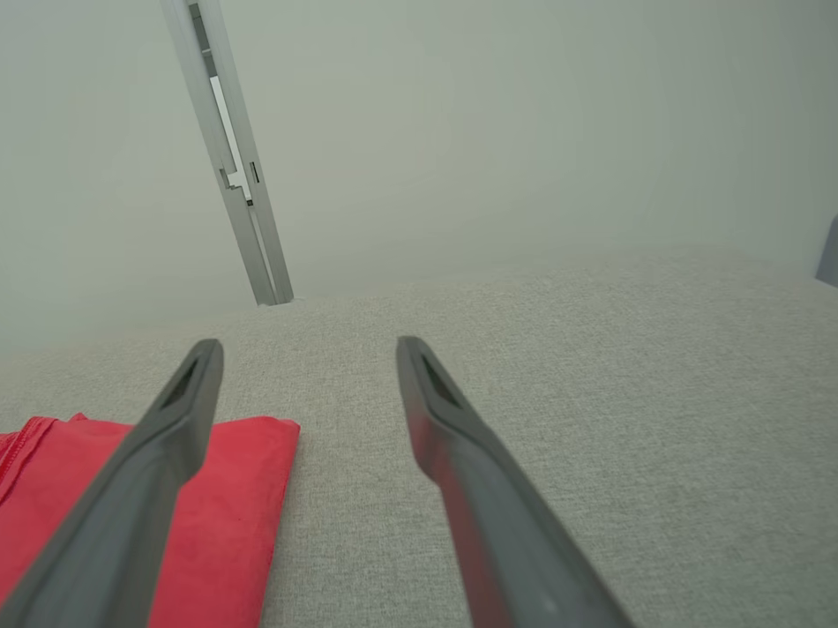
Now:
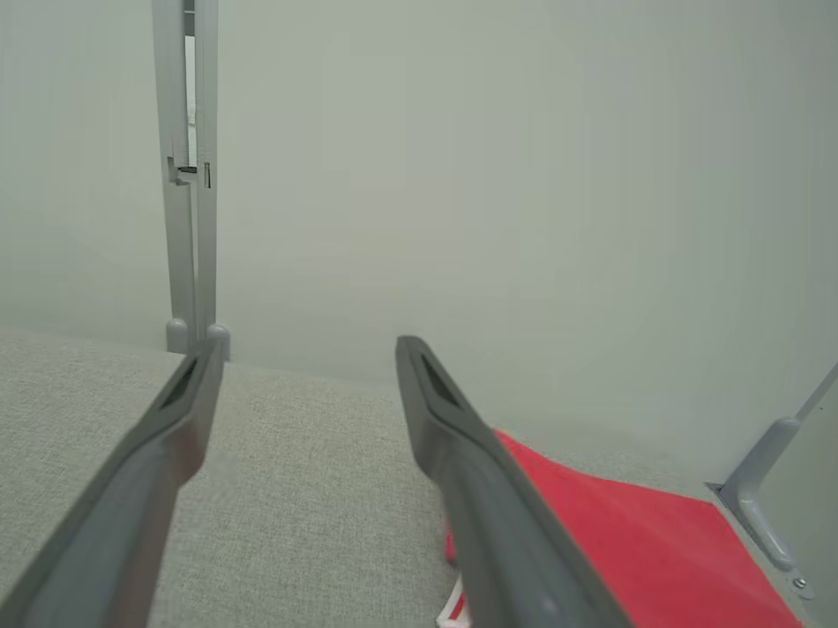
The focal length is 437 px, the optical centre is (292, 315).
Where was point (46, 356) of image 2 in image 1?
[192, 323]
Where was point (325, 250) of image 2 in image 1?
[369, 199]
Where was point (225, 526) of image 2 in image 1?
[374, 356]
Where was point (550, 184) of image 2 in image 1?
[541, 74]
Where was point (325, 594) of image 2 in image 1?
[462, 366]
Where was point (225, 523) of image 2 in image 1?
[373, 356]
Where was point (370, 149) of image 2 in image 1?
[379, 102]
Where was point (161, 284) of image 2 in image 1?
[242, 278]
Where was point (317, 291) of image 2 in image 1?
[372, 238]
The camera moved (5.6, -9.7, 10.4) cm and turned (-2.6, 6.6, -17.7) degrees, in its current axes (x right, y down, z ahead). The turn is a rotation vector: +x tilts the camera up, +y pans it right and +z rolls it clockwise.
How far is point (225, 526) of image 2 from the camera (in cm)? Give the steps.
In image 1: (374, 356)
Lens distortion: small
Corrected for the turn = (374, 356) rotated by (2.6, -6.6, 17.7) degrees = (310, 351)
Parallax in y = 351 - 526 = -175 px
Pixels from centre = 351 - 315 = 36 px
Depth = (focal length * move down - pixels from centre * move ahead) / parallax = (437 * (-9.7) - 36 * 10.4) / (-175) = (-4238.9 - 374.4) / (-175) = -4613.3 / (-175) = 26.4 cm
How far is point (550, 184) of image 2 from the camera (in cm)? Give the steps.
In image 1: (541, 74)
Lens distortion: small
Corrected for the turn = (541, 74) rotated by (2.6, -6.6, 17.7) degrees = (543, 141)
Parallax in y = 141 - 184 = -43 px
Pixels from centre = 141 - 315 = -174 px
Depth = (focal length * move down - pixels from centre * move ahead) / parallax = (437 * (-9.7) - (-174) * 10.4) / (-43) = (-4238.9 - (-1809.6)) / (-43) = -2429.3 / (-43) = 56.5 cm
